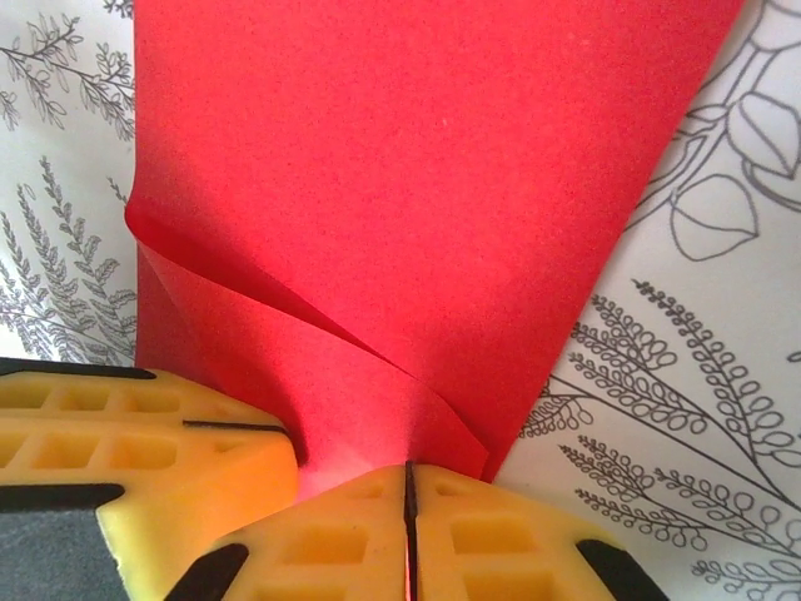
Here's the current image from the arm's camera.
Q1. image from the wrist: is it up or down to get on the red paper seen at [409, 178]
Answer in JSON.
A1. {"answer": "up"}

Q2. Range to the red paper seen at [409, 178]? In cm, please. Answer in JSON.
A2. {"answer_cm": 7}

